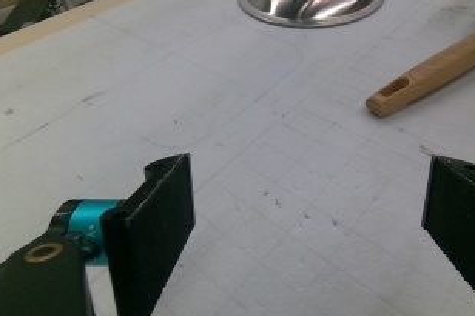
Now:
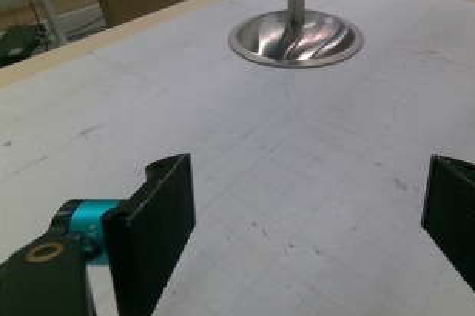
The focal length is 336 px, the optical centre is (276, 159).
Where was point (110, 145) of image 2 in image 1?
[114, 112]
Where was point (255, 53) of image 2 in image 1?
[267, 12]
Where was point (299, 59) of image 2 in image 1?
[315, 18]
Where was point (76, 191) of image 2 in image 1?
[79, 160]
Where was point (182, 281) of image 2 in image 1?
[189, 253]
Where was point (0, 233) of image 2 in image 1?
[2, 202]
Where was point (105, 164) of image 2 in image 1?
[109, 131]
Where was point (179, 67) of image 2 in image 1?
[186, 29]
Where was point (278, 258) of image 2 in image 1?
[291, 229]
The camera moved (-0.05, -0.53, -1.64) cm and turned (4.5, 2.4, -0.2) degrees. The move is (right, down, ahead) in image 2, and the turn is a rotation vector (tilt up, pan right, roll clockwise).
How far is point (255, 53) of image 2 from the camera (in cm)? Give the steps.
Same point in image 1: (267, 12)
Lens distortion: small
Without the rotation = (267, 12) rotated by (-4.5, -2.4, 0.2) degrees = (254, 42)
Parallax in y = 42 - 53 = -11 px
Pixels from centre = 42 - 159 = -117 px
Depth = (focal length * move down - pixels from centre * move ahead) / parallax = (336 * (-0.53) - (-117) * (-1.64)) / (-11) = (-178.08 - 191.88) / (-11) = -369.96 / (-11) = 33.6 cm
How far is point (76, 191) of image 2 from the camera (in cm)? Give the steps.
Same point in image 1: (79, 160)
Lens distortion: small
Without the rotation = (79, 160) rotated by (-4.5, -2.4, 0.2) degrees = (59, 186)
Parallax in x = 59 - 76 = -17 px
Pixels from centre = 59 - 276 = -217 px
Depth = (focal length * move right - pixels from centre * move ahead) / parallax = (336 * (-0.05) - (-217) * (-1.64)) / (-17) = (-16.8 - 355.88) / (-17) = -372.68 / (-17) = 21.9 cm
